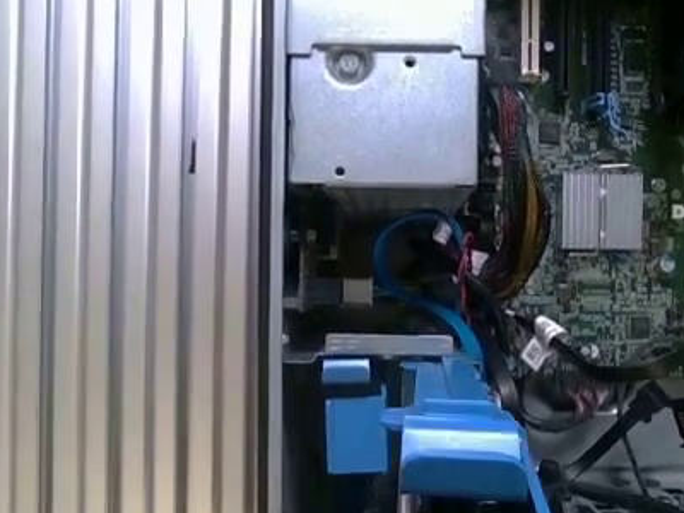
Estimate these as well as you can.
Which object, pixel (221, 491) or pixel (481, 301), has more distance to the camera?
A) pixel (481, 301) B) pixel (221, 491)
B
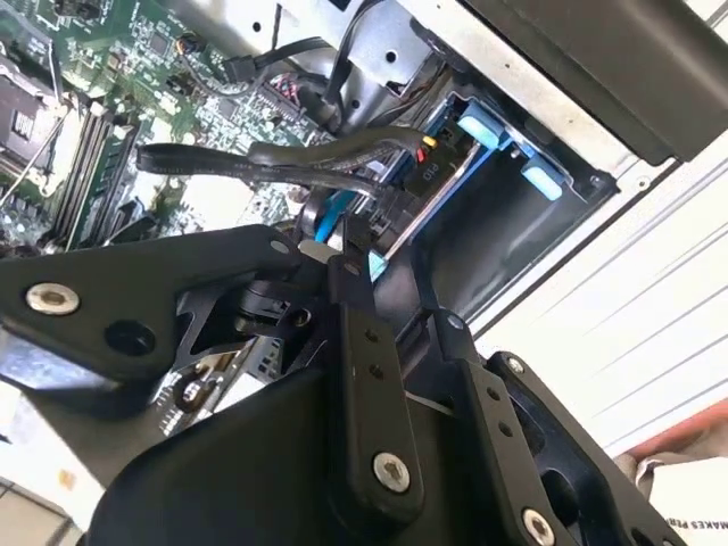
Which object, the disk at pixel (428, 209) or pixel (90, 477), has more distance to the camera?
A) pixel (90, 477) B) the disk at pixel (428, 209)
B
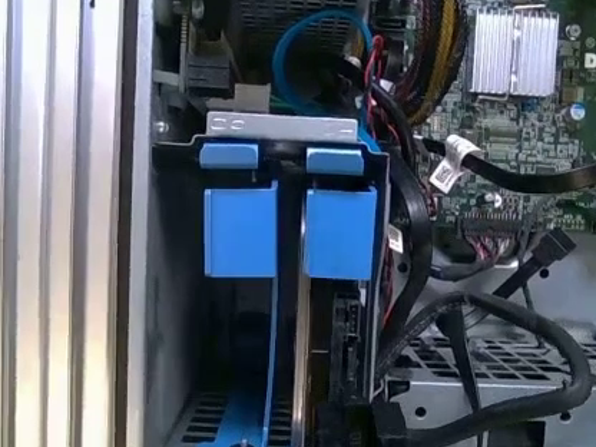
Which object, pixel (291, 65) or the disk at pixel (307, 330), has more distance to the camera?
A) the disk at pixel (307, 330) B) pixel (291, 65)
B
